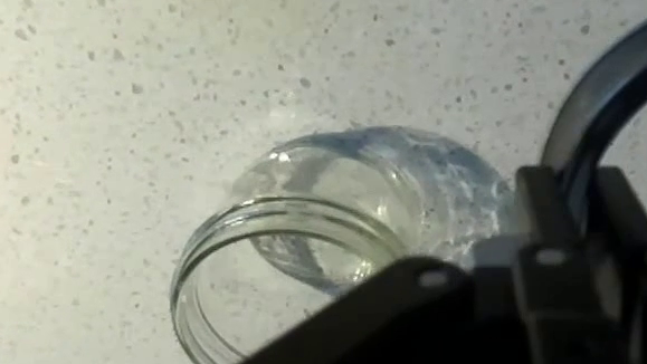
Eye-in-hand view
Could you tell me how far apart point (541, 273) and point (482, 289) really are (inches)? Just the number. 0.4
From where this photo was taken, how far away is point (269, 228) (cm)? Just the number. 25.7
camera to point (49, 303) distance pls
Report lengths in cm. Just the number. 37.8
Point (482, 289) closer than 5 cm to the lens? Nope
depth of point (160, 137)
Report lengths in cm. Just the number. 32.3
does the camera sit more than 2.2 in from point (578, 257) Yep
